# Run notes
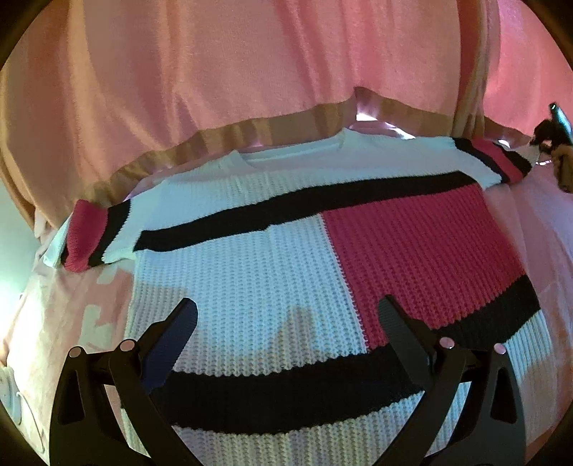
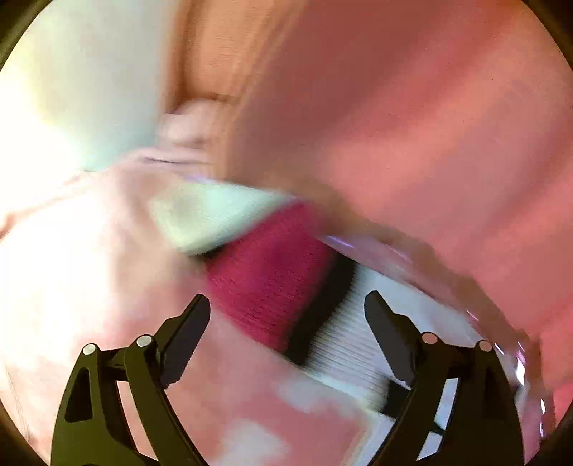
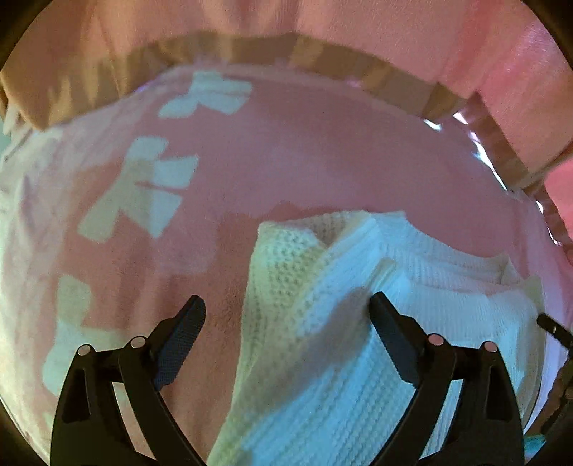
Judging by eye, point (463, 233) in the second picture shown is 0.200 meters from the camera.
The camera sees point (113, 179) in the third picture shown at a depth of 0.139 meters.
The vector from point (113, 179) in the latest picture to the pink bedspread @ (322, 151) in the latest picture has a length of 0.183 meters.
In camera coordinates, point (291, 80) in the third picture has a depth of 0.225 meters.
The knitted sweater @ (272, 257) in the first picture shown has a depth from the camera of 0.204 meters.
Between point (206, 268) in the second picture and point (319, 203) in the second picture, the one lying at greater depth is point (319, 203) in the second picture.
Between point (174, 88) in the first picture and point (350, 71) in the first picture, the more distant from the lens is point (350, 71) in the first picture.
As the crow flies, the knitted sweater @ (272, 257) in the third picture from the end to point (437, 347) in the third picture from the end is 0.160 meters.
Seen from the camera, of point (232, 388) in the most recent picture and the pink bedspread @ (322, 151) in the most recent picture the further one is the pink bedspread @ (322, 151) in the most recent picture.
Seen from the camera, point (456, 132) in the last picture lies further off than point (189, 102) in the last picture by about 0.079 meters.
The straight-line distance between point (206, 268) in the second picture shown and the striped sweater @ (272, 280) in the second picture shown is 0.068 meters.
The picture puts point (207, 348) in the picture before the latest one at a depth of 0.163 meters.
